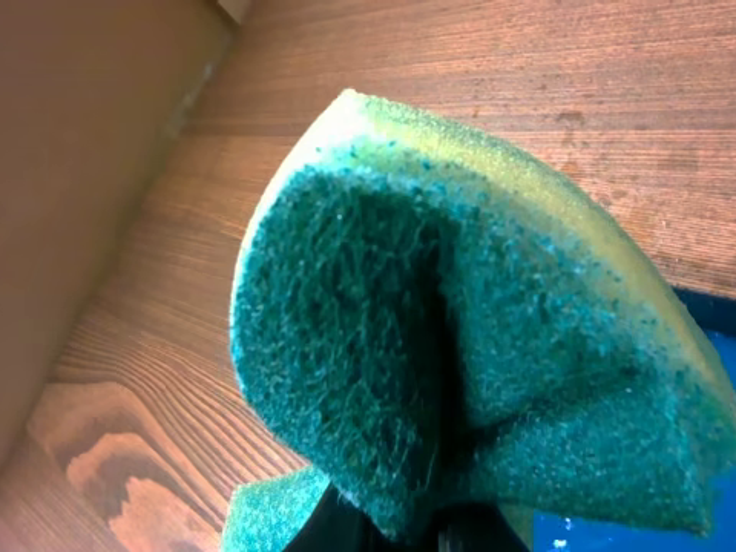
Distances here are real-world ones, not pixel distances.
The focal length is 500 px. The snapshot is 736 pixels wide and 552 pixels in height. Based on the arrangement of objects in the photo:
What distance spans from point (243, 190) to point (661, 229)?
1.232 feet

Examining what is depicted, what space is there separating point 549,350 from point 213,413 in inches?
15.44

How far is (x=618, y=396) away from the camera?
6.2cm

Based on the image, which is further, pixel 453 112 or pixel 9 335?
pixel 9 335

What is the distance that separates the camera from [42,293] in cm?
57.1

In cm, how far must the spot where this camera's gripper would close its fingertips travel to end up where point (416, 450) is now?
3.1

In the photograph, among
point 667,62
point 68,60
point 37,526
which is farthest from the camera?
point 68,60

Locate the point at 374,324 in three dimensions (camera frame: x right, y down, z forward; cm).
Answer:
(0.1, 0.6, 6.3)

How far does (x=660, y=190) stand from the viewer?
10.66 inches

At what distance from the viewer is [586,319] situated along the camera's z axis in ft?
0.192

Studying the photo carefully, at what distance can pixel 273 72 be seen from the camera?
55.1 centimetres

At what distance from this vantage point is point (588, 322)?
0.193 ft

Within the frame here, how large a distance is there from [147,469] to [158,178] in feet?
1.094

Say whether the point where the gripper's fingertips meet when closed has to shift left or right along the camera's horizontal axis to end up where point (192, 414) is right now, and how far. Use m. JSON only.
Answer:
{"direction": "left", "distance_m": 0.151}

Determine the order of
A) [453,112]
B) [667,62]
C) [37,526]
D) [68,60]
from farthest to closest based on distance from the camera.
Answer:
1. [68,60]
2. [37,526]
3. [453,112]
4. [667,62]

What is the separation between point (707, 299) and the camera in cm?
20.5

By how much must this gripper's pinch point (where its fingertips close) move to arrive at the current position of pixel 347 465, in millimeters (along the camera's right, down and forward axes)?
(-10, -8, -27)

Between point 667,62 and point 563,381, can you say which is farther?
point 667,62

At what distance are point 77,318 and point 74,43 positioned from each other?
0.297 metres

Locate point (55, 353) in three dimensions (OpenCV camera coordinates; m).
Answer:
(-0.349, 0.087, 0.589)

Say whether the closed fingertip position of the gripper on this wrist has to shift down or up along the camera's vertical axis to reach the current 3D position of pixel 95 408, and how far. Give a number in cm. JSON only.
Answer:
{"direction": "down", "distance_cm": 9.6}

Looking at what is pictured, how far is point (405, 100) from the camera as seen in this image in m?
0.418

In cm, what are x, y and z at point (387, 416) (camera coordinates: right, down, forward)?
(0.3, 1.8, 6.5)

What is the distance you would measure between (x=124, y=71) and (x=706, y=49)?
0.572 meters

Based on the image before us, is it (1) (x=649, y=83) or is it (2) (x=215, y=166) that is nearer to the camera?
(1) (x=649, y=83)

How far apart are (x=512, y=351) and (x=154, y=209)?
1.934 feet

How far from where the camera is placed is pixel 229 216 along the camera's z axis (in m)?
0.496
